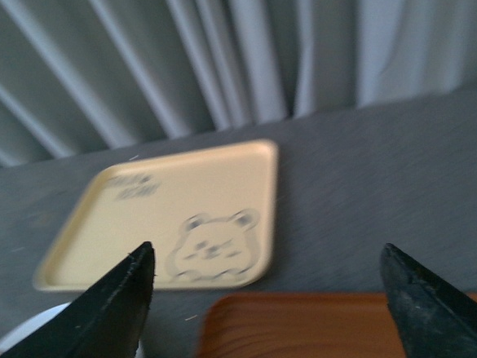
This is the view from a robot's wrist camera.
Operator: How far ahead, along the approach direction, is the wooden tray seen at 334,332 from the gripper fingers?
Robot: 9.5 cm
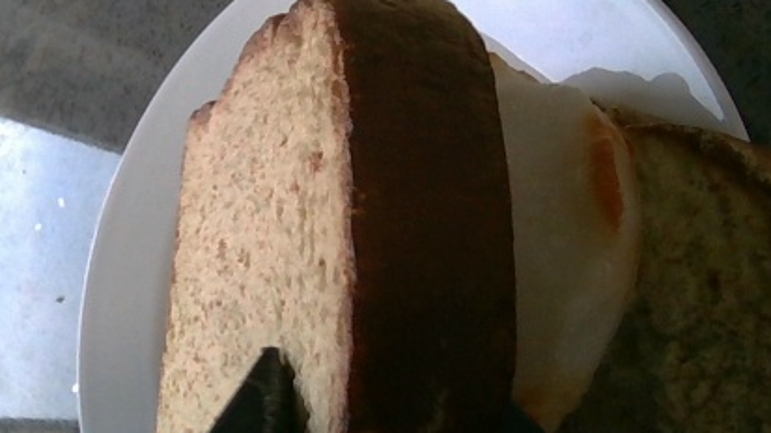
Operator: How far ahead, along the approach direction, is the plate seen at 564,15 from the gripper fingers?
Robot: 8.1 cm
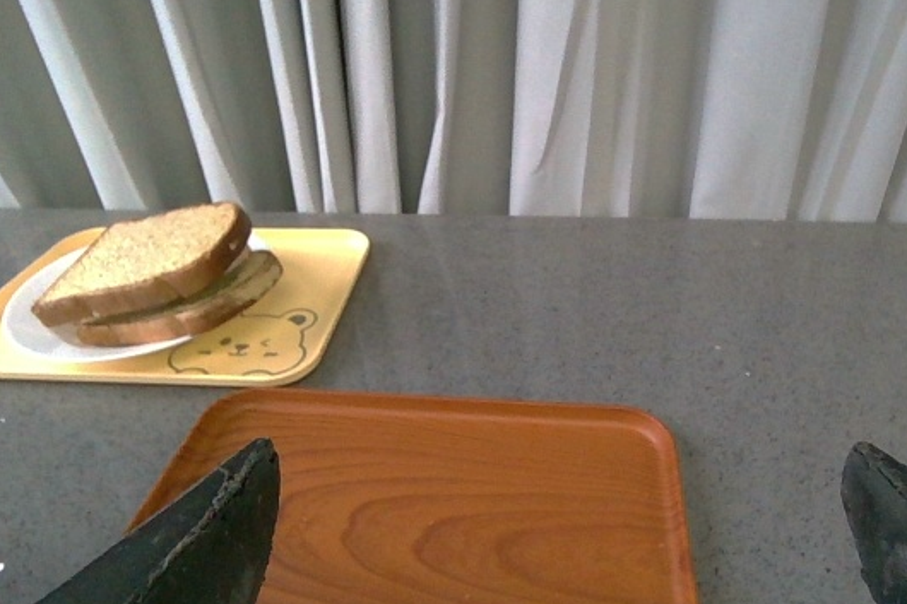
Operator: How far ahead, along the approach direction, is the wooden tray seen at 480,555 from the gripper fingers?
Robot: 17.6 cm
